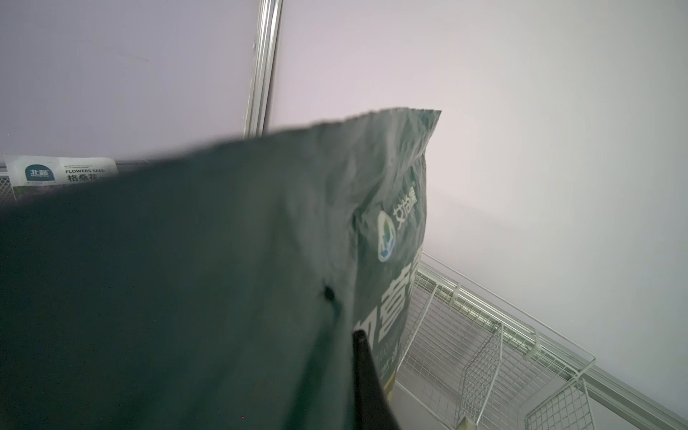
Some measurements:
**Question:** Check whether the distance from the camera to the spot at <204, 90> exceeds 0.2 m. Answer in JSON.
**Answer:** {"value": true}

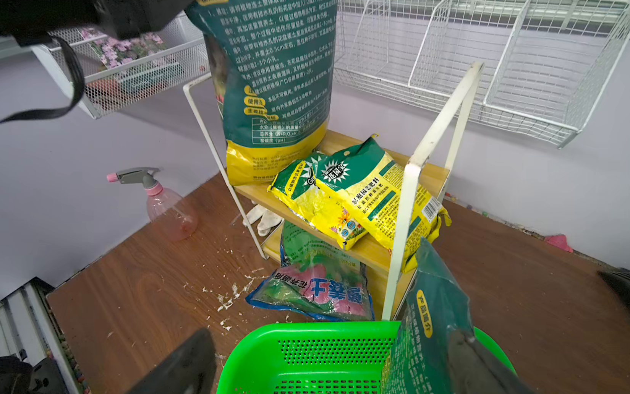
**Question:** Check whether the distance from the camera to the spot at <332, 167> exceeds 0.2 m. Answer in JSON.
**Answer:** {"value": true}

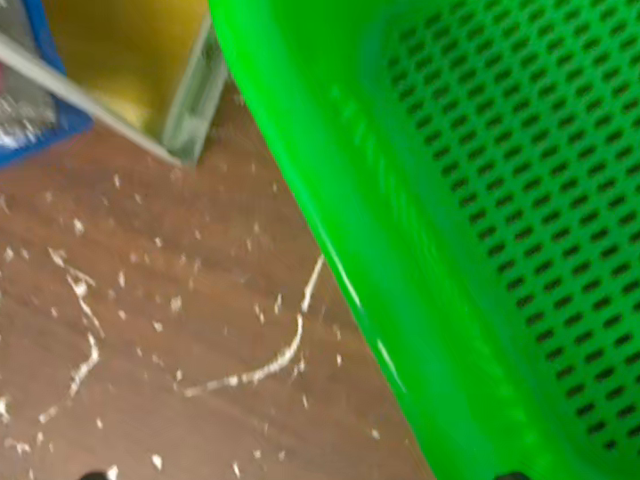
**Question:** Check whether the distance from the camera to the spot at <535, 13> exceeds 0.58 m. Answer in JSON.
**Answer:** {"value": false}

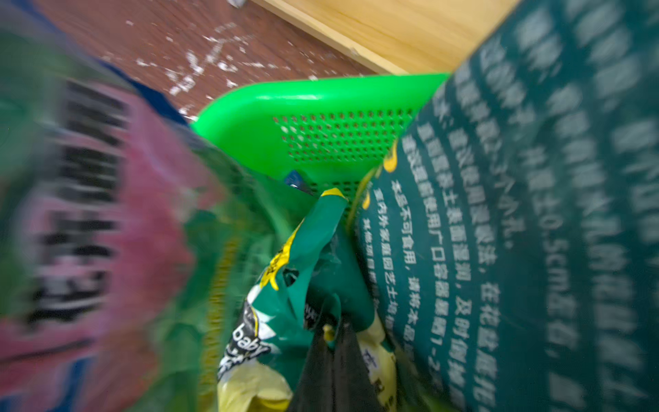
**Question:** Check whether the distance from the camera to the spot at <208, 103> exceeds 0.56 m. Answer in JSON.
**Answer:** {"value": false}

